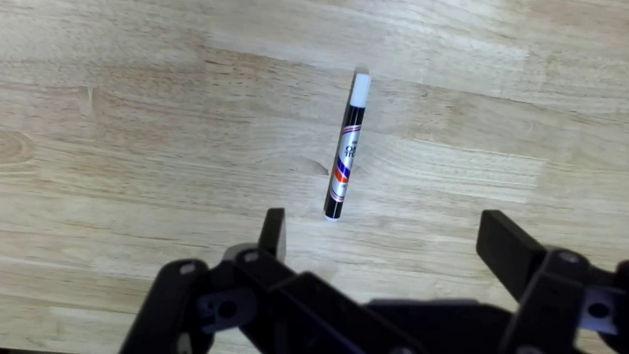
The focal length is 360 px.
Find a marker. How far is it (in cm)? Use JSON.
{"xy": [355, 112], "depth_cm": 32.7}
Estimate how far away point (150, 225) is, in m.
0.375
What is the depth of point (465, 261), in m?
0.412
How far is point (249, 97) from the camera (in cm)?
33.0
